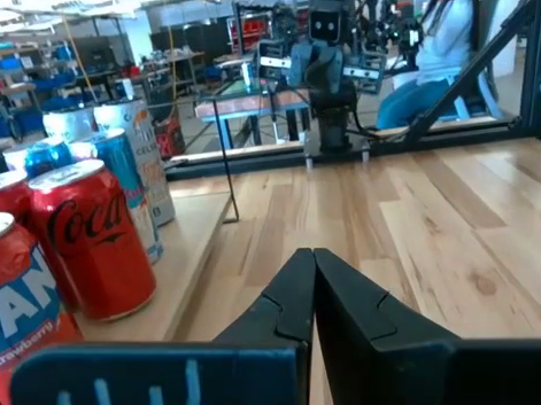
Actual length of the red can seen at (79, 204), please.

5.0 inches

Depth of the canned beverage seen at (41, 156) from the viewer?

13.3 inches

